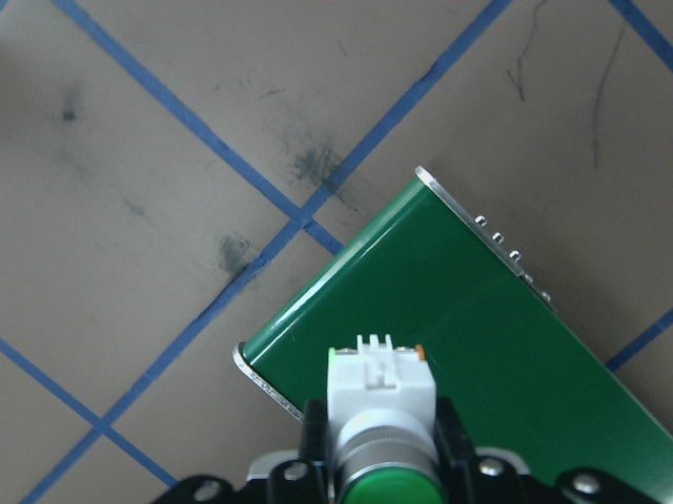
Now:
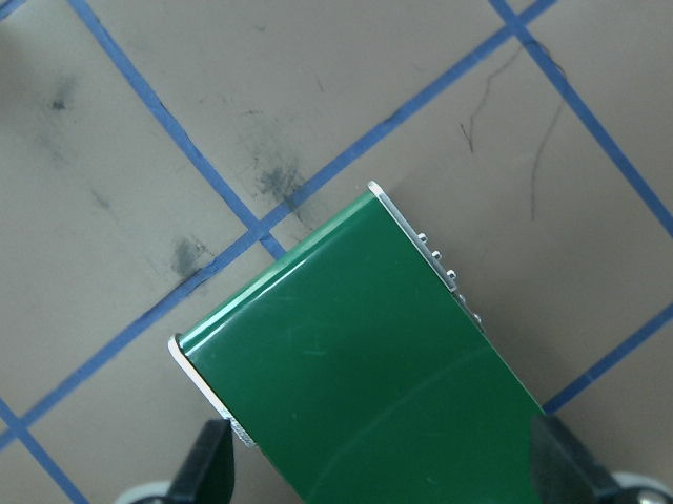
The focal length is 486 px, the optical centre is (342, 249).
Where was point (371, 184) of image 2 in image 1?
[419, 170]
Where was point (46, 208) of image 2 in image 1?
[83, 224]
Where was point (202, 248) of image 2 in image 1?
[246, 243]
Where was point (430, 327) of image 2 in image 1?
[497, 311]
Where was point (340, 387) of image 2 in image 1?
hidden
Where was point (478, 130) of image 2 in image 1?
[528, 74]
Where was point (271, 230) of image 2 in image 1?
[314, 216]
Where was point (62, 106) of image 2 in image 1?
[73, 116]
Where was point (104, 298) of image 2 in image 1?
[159, 304]
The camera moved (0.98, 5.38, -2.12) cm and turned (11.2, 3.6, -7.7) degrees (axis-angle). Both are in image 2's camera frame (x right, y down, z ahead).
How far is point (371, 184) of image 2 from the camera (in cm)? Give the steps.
Match in image 1: (419, 170)
Lens distortion: small
With the camera's turn undone = (419, 170) rotated by (-11.2, -3.6, 7.7) degrees = (391, 274)
Parallax in y = 274 − 184 = 90 px
Pixels from centre = 274 − 249 = 25 px
Depth = (focal length × move down − pixels from centre × move ahead) ÷ parallax = (486 × 5.38 − 25 × (-2.12)) ÷ 90 = (2614.68 − (-53)) ÷ 90 = 2667.68 ÷ 90 = 29.6 cm
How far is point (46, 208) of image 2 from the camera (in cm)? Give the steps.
Match in image 1: (83, 224)
Lens distortion: small
With the camera's turn undone = (83, 224) rotated by (-11.2, -3.6, 7.7) degrees = (41, 282)
Parallax in y = 282 − 208 = 74 px
Pixels from centre = 282 − 249 = 33 px
Depth = (focal length × move down − pixels from centre × move ahead) ÷ parallax = (486 × 5.38 − 33 × (-2.12)) ÷ 74 = (2614.68 − (-69.96)) ÷ 74 = 2684.64 ÷ 74 = 36.3 cm
